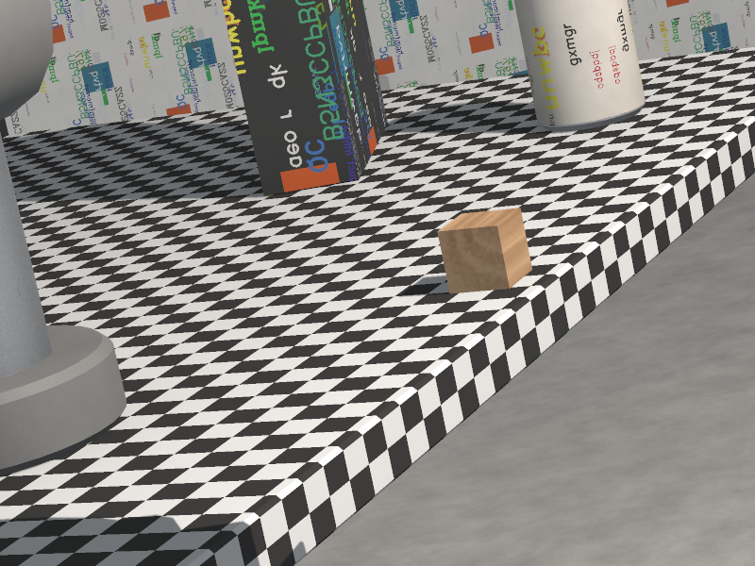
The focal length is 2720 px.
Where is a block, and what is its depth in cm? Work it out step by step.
Location: (485, 251)
Endpoints: (442, 259), (527, 243)
Size in the image = sqrt((527 - 442)^2 + (259 - 243)^2) = 86 px
Actual size: about 4.2 cm
Depth = focal length * actual size / size in the image = 2720 * 4.2 / 86 = 132.8 cm
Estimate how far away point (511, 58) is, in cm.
470.8
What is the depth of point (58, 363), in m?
1.172
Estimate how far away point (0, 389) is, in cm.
115.0
